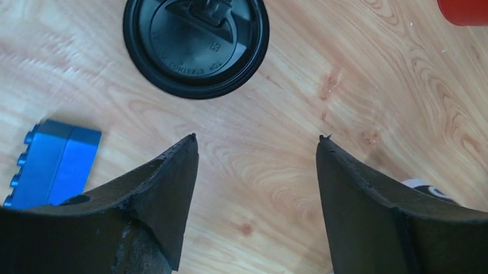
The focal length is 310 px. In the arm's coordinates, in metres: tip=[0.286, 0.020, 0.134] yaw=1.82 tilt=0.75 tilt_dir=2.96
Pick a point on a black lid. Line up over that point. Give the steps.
Black lid: pixel (195, 16)
Going straight down, the gripper lands at: (203, 97)
Gap right in the image: about -0.014 m
Gap up in the image: about 0.063 m
Image right, in the arm's axes = (cos(yaw), sin(yaw)) = (cos(1.82), sin(1.82)) = (-0.247, 0.969)
Image up, in the arm's axes = (-sin(yaw), cos(yaw)) = (-0.969, -0.247)
Move = gap right * image right + gap up * image up = -0.014 * (-0.247, 0.969) + 0.063 * (-0.969, -0.247) = (-0.058, -0.029) m
Target = tip + move = (0.286, 0.020) + (-0.058, -0.029) = (0.228, -0.009) m
Distance to move = sqrt((-0.058)^2 + (-0.029)^2) = 0.065 m
Lined up already (within 0.02 m)? 0.065 >= 0.02, so no
